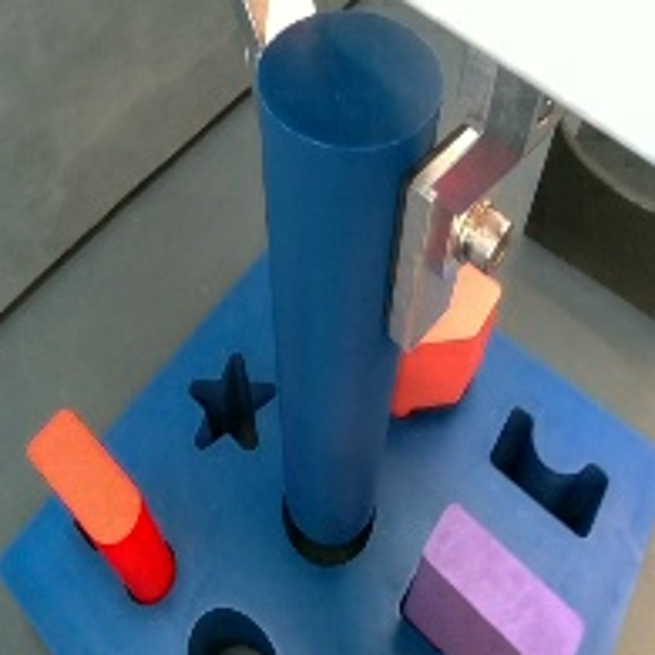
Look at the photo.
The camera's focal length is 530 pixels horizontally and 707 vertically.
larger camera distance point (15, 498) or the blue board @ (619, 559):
Point (15, 498)
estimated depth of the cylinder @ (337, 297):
0.133 meters
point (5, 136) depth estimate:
0.358 meters
